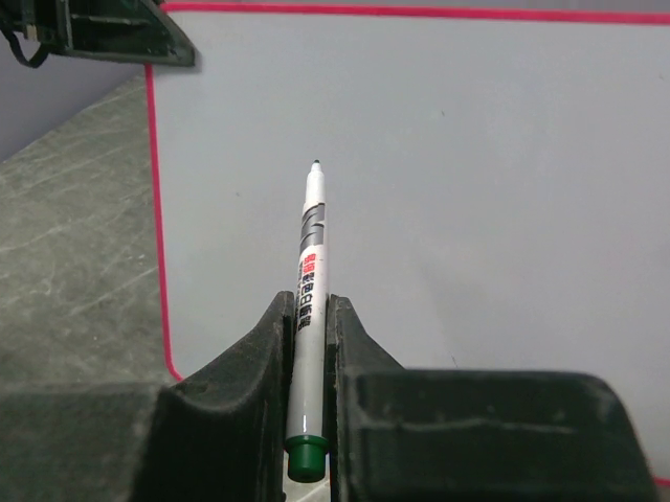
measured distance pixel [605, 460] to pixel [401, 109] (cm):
27
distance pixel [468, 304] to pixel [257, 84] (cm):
20
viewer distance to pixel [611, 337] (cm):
29
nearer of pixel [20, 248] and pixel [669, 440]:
pixel [669, 440]
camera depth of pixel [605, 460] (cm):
3
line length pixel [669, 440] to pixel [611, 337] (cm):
8
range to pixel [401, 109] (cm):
28
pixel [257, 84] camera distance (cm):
30
